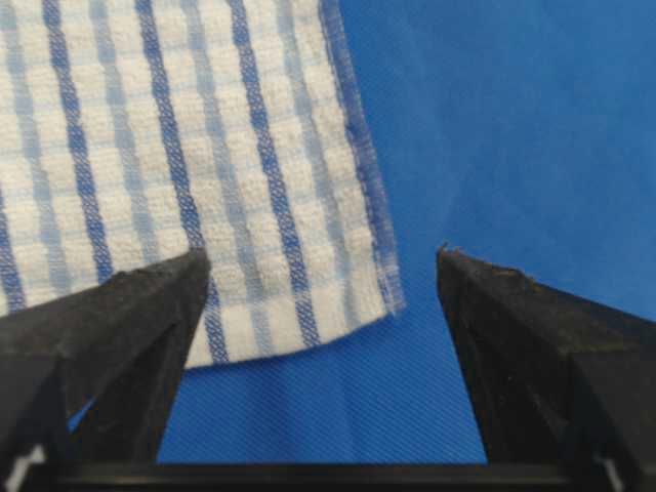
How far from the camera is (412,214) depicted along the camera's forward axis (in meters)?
0.217

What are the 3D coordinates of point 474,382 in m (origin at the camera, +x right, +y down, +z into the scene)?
(0.032, 0.030, 0.139)

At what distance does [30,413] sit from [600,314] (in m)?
0.091

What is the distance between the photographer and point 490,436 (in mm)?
130

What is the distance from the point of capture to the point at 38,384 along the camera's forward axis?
0.090 m

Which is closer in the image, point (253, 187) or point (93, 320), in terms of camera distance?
point (93, 320)

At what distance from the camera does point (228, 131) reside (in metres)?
0.219

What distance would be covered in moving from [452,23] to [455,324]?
0.121m

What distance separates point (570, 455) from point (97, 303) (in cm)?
8.2

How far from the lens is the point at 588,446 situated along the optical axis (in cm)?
8.9

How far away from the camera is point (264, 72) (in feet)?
0.727

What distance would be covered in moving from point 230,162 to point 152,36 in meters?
0.051

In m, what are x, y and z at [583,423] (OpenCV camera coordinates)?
(0.036, 0.025, 0.090)

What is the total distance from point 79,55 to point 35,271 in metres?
0.073

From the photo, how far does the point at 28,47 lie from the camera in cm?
21.7

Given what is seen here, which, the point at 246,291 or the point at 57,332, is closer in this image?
the point at 57,332

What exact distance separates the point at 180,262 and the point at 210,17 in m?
0.109

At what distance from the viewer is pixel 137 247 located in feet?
0.703

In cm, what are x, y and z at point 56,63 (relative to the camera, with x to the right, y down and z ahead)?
(-8.8, -6.0, 21.8)

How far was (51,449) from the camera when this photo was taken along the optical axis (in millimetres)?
90
